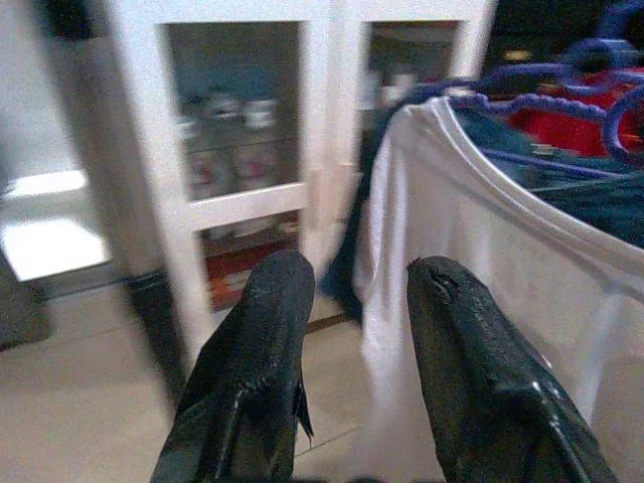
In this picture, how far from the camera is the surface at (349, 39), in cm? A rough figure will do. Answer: 71 cm
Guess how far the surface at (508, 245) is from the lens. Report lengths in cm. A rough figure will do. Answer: 28 cm
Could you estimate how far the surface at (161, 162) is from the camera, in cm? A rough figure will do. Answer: 68 cm
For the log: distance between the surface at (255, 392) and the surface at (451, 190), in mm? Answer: 288 mm
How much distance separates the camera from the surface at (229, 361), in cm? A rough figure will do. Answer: 7 cm
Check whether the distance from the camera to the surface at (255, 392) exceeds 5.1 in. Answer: no
